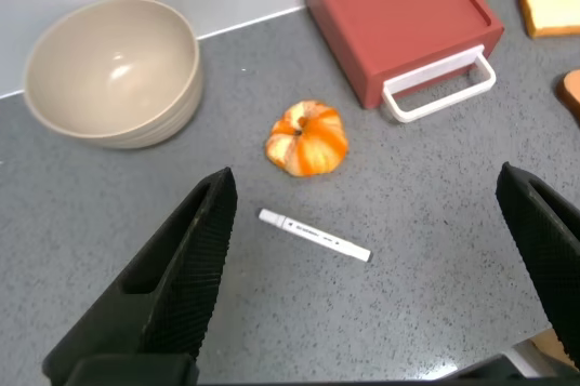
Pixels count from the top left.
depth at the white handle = 46 cm
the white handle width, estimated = 6 cm
